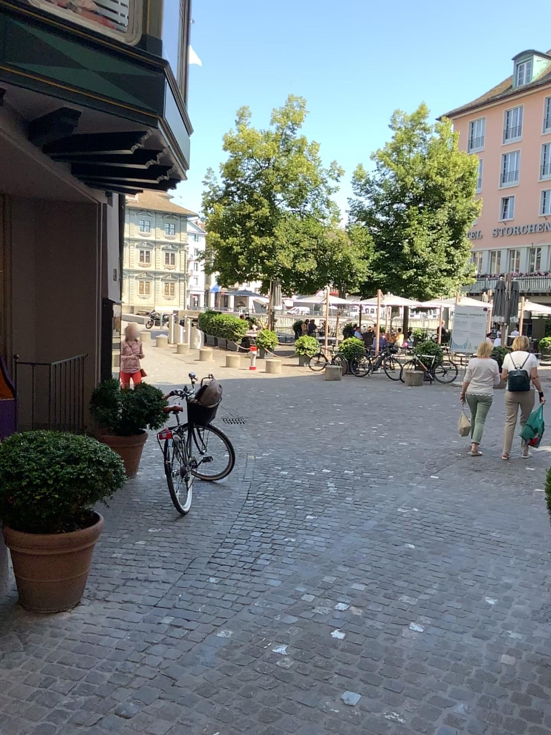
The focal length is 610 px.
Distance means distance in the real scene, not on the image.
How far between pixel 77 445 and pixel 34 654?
3.66 feet

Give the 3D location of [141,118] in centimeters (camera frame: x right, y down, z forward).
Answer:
(-96, -175, 432)

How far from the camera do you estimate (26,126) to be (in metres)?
4.24

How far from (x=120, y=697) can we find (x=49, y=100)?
3443 mm

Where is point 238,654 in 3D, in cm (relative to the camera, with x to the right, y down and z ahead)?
(-20, 147, 310)

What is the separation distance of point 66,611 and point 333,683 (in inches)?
62.6

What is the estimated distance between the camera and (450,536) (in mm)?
4977

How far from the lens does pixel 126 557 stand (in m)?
4.34

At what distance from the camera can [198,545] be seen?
464 centimetres

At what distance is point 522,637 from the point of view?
338 centimetres

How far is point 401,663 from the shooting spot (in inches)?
121

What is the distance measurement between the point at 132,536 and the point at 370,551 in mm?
1836

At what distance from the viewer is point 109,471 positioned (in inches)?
142

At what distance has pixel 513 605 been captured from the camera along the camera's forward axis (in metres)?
3.77

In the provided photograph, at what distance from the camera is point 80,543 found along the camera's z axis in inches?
136

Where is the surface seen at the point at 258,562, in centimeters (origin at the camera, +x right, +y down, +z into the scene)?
(-13, 140, 434)
